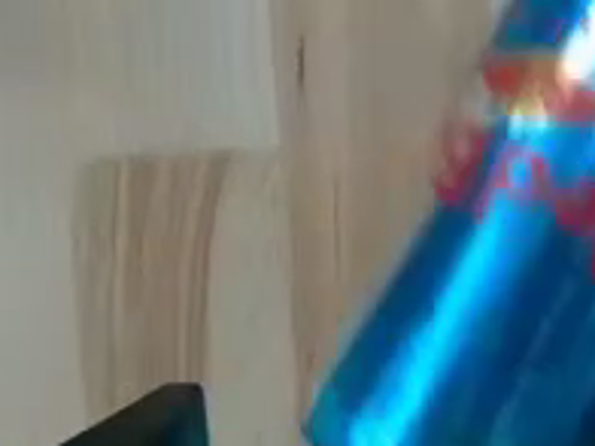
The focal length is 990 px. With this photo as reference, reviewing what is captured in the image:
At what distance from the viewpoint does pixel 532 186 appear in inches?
5.50

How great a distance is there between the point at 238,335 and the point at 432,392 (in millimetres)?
68

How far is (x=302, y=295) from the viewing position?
0.655 ft

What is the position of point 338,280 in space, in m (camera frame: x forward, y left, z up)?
(0.199, -0.009, -0.012)

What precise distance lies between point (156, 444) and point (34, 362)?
12.4cm

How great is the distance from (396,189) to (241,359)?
0.153 feet

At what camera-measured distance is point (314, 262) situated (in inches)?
7.84

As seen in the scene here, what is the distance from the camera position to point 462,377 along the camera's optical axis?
0.140 metres

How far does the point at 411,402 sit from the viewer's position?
14.3 centimetres

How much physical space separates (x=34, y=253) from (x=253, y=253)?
45 mm

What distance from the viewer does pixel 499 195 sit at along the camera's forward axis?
0.464 ft

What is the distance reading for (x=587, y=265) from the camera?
13.7 cm

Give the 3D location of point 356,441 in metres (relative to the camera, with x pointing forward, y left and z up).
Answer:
(0.147, -0.009, -0.033)

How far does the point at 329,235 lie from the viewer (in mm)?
199

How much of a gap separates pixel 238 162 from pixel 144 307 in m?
0.035

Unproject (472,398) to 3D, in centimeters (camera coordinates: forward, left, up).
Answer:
(14.0, -2.5, -2.6)

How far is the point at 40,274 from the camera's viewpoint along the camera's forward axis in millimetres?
205
